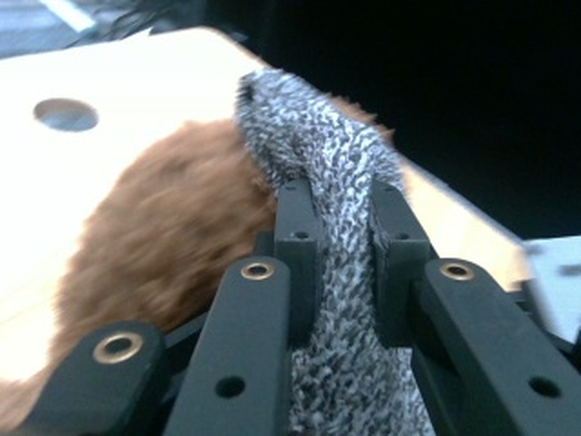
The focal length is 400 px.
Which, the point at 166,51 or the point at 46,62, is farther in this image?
the point at 166,51

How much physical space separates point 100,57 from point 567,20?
57.1 cm

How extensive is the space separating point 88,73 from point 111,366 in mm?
399

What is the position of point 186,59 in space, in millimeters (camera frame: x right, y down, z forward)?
(-119, -183, 459)

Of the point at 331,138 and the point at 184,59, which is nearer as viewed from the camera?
the point at 331,138

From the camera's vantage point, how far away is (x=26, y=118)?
1.054ft

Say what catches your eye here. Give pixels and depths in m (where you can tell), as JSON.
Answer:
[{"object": "brown fur", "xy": [166, 226]}, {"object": "grey knit", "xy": [334, 155], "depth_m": 0.101}]

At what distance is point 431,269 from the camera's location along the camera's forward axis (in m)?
0.075

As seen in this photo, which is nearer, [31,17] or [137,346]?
[137,346]

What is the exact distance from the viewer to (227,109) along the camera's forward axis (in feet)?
1.377

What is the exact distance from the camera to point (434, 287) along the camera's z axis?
0.228 feet

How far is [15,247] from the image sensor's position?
24.8cm

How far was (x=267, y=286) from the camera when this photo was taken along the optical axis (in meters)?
0.072

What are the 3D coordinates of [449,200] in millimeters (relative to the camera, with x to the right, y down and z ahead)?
(181, -19, 438)

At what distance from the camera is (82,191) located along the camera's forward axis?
0.956 feet

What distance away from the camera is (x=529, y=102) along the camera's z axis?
0.550m

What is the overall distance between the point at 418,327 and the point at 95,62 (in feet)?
1.400

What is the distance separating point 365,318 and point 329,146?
44mm
